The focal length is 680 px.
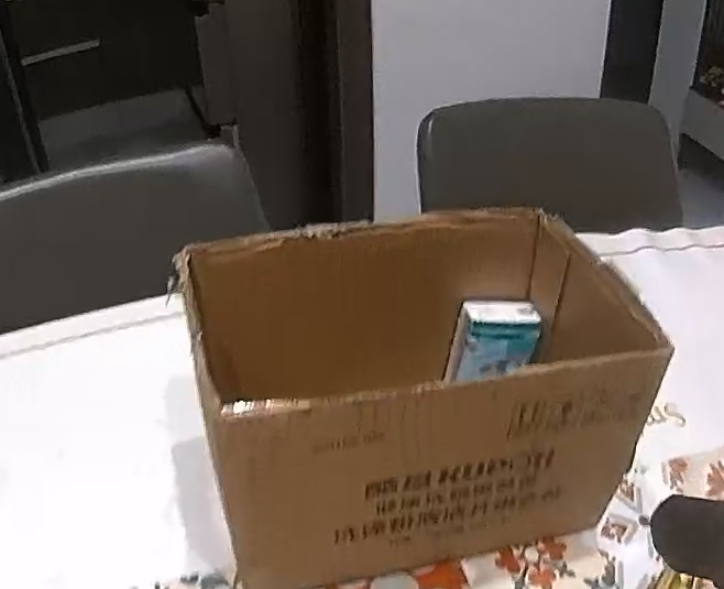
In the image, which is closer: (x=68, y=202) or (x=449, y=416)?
(x=449, y=416)

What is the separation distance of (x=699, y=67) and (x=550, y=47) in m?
1.536

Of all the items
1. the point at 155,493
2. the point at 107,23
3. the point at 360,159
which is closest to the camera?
the point at 155,493

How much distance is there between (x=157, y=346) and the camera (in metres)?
0.548

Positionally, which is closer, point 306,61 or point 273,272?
point 273,272

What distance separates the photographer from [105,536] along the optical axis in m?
0.392

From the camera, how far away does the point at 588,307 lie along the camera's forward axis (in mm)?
403

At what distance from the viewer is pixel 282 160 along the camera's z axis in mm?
1740

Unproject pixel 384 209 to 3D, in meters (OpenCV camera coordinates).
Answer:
(0.056, -0.205, 1.625)

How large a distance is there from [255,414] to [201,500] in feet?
0.590

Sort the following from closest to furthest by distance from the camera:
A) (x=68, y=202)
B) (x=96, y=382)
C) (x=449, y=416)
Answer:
(x=449, y=416) < (x=96, y=382) < (x=68, y=202)

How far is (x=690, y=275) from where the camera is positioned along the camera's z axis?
0.676 metres

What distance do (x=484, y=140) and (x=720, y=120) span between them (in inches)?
89.38

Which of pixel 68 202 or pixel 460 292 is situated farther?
pixel 68 202

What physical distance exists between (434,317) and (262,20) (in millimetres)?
1274

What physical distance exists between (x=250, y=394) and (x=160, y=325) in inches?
6.43

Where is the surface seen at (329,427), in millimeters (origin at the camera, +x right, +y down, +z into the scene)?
(-14, 57, 284)

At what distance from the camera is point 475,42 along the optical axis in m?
1.443

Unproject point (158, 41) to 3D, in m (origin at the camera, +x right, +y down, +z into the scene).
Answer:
(-0.893, -1.259, 2.993)

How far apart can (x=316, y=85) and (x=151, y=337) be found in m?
1.138

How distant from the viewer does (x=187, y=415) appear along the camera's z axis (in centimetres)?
48.2

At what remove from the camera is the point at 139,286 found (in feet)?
2.024

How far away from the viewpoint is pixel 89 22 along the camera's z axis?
2831 mm
